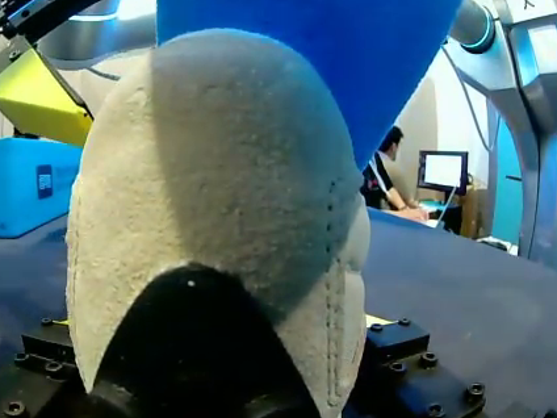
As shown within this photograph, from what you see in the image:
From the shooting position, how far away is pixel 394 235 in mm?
373

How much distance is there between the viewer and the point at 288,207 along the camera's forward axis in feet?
0.184

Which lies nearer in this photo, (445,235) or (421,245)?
(421,245)

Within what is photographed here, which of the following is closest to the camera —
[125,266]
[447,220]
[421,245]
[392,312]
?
[125,266]

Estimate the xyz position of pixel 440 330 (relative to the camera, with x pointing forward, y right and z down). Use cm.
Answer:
(14.6, 10.9, 7.7)

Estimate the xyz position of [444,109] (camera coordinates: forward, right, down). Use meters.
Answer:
(2.601, 1.937, -1.071)

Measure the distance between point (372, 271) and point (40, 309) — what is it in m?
0.278

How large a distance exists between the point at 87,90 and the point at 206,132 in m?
2.983

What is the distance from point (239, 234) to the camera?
53 millimetres

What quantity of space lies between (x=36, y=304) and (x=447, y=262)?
0.384 metres

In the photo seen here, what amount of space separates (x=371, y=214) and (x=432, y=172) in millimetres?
2217

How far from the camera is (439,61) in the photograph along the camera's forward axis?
2.603 metres

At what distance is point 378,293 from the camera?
20.5cm

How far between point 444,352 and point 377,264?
5.75 inches

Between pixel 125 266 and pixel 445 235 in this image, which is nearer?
pixel 125 266

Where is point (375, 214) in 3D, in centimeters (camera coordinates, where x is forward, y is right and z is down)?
(51.8, 18.8, 1.2)

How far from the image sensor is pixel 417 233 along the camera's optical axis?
38.6 centimetres

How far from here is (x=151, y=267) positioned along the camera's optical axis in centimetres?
5.0

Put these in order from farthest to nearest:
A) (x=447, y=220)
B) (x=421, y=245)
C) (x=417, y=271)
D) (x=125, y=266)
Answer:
(x=447, y=220)
(x=421, y=245)
(x=417, y=271)
(x=125, y=266)

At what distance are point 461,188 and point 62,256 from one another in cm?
255.9

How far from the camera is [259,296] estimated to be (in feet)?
0.176

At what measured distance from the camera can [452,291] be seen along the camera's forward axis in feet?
0.650

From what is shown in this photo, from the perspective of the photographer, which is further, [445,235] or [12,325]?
[445,235]
